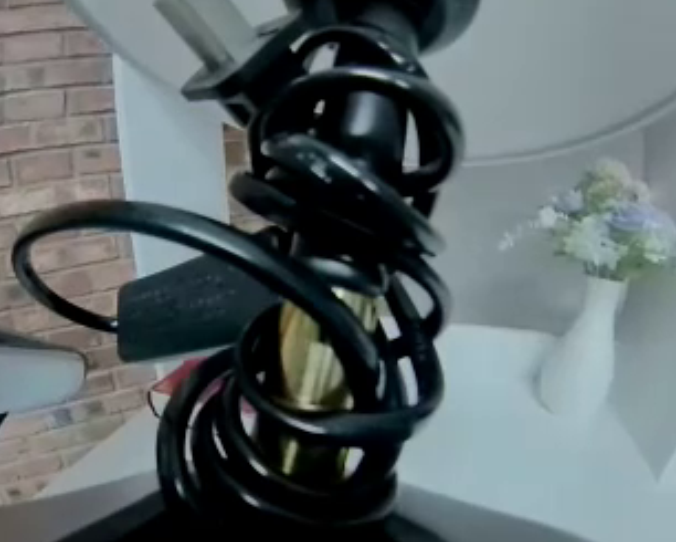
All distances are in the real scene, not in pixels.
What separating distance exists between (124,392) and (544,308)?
3.106 feet

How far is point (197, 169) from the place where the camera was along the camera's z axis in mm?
502

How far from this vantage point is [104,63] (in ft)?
1.595

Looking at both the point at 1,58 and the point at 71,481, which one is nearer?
the point at 71,481

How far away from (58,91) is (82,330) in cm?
47.3

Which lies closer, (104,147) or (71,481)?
(71,481)

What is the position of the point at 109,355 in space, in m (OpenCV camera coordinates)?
(-0.478, 0.175, 0.583)

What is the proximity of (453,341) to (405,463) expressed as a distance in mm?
245

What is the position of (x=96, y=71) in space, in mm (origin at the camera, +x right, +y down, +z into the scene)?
(-430, -393, 479)

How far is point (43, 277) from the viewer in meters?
0.479

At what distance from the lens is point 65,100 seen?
45.4cm

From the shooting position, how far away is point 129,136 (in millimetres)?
353

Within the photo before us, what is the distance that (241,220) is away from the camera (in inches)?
28.86

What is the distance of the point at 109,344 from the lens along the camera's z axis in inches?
22.84

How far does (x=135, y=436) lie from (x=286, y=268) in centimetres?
43.0

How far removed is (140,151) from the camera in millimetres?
374

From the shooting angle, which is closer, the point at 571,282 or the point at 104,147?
the point at 104,147

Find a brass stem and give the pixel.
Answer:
(317, 372)
